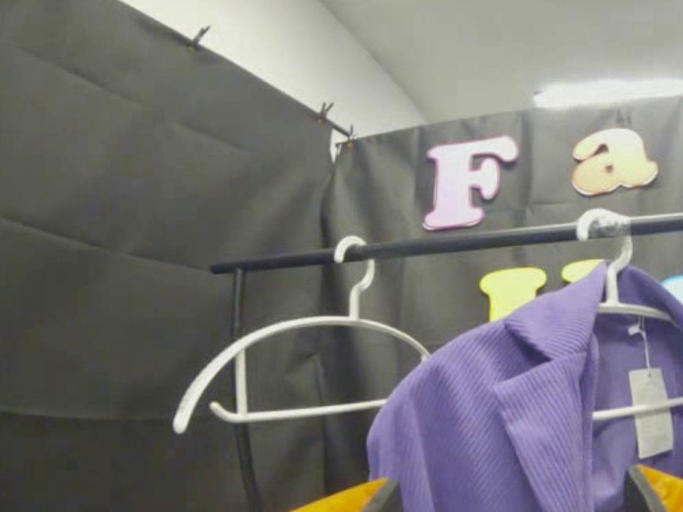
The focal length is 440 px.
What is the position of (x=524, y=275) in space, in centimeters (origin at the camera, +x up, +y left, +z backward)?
(-5.1, -42.1, -93.6)

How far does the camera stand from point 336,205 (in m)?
1.469

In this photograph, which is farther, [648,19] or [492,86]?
[492,86]

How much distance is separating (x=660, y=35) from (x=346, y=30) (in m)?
1.996

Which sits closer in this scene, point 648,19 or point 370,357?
point 370,357

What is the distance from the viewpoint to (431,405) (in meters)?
0.256

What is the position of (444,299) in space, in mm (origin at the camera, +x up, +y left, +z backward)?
(-123, -253, -1048)

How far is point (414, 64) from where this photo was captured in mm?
2802

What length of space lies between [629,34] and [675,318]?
267.9cm

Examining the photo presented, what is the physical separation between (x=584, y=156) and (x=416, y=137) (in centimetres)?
56.8

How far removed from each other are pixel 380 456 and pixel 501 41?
290.1cm

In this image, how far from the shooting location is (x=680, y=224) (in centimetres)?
27.8

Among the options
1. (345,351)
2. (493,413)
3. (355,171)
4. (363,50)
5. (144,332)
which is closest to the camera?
(493,413)

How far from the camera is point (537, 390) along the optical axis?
23.1cm

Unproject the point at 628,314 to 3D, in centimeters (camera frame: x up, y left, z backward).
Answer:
(-6.0, -24.2, -31.0)

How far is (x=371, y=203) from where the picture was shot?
1378mm

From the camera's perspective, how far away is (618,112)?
1041 millimetres

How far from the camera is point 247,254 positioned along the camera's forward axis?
121.8 cm

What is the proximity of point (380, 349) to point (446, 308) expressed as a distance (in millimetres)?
205

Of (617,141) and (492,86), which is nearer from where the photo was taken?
(617,141)

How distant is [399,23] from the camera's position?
95.66 inches

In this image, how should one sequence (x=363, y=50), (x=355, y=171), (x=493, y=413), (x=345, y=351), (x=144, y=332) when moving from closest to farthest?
(x=493, y=413) < (x=144, y=332) < (x=345, y=351) < (x=355, y=171) < (x=363, y=50)

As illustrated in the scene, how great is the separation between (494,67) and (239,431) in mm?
2945
